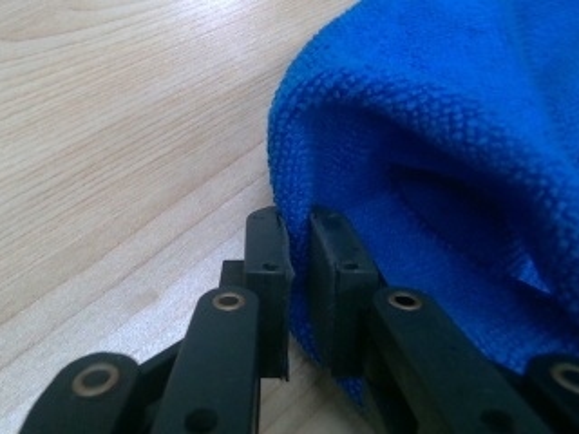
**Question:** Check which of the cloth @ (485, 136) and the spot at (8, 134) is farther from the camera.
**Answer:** The spot at (8, 134).

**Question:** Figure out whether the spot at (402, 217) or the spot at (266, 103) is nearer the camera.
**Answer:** The spot at (402, 217).

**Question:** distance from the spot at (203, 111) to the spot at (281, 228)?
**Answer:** 71 millimetres.

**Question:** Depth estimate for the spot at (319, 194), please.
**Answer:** 103 millimetres.

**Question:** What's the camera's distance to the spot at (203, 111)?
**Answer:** 143 millimetres.

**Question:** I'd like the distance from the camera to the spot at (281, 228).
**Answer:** 94 millimetres.

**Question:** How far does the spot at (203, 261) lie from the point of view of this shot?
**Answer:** 121 millimetres.

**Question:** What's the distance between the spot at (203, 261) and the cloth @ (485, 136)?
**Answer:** 82 millimetres.

